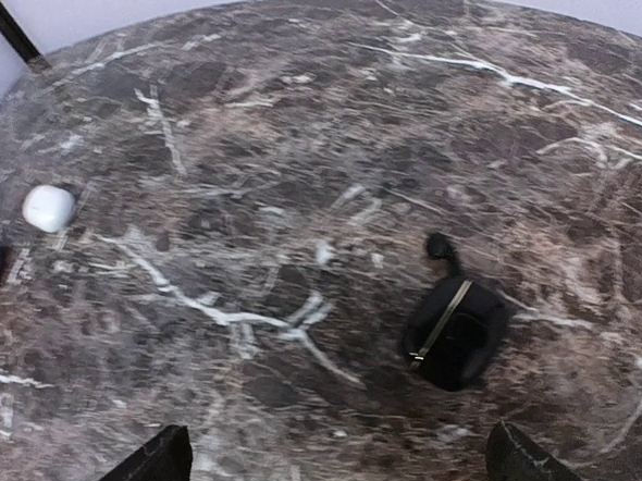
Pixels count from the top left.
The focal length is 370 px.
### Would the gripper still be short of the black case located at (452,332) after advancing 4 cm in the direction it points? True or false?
True

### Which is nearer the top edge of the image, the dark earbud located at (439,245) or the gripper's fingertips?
The dark earbud located at (439,245) is nearer the top of the image than the gripper's fingertips.

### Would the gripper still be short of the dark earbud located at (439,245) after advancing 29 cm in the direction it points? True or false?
False

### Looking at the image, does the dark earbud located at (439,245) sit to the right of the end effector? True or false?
True

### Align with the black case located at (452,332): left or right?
Hmm, right.

